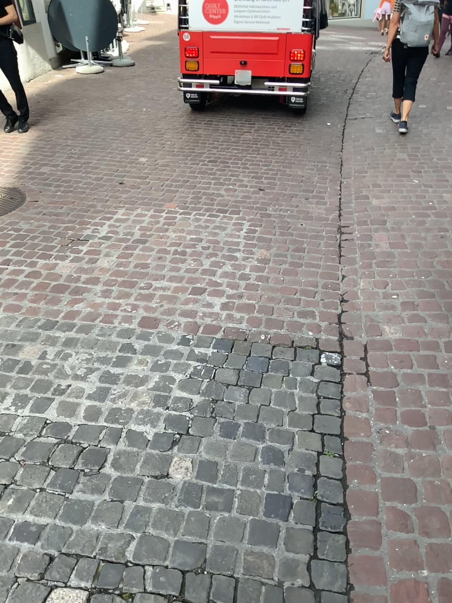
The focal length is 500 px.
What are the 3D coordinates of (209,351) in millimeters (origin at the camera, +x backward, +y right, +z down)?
(-2330, -72, 261)

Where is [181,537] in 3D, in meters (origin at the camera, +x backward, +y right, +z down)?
(-1.53, -0.13, 0.74)

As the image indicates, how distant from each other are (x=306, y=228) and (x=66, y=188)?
208 centimetres

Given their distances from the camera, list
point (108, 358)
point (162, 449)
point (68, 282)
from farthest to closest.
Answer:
point (68, 282) → point (108, 358) → point (162, 449)

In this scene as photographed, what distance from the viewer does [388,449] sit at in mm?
1815

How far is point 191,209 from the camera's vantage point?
379 centimetres

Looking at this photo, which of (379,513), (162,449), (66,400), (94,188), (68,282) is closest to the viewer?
(379,513)

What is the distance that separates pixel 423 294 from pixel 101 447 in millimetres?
1837

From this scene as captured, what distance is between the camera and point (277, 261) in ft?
10.1

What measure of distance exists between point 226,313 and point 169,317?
11.5 inches

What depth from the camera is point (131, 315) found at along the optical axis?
2.58 m

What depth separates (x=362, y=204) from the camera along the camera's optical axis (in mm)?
3848

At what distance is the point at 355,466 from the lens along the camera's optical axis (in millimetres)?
1769

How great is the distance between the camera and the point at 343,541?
5.03ft

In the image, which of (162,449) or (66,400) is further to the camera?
(66,400)

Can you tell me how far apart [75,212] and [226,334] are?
1925mm

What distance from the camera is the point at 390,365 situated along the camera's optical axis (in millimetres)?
2215

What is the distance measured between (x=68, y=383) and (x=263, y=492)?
959 mm

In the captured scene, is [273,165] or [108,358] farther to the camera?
[273,165]

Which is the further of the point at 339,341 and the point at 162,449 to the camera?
the point at 339,341

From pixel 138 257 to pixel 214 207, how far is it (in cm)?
93

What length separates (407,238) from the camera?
3.31 meters

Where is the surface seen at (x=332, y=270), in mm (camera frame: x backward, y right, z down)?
(-2977, 636, -143)
